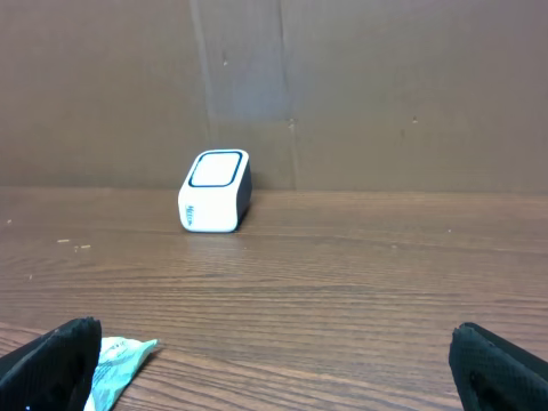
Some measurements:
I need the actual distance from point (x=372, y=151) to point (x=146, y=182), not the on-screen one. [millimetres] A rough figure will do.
456
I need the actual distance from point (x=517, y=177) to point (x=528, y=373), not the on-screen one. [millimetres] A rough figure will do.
592
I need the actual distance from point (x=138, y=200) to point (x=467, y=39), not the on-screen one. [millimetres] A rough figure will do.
597
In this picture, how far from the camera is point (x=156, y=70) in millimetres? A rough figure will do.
650
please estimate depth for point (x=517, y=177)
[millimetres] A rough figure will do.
557
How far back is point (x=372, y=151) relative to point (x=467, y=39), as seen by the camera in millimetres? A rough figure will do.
105
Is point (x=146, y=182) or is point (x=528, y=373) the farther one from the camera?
point (x=146, y=182)
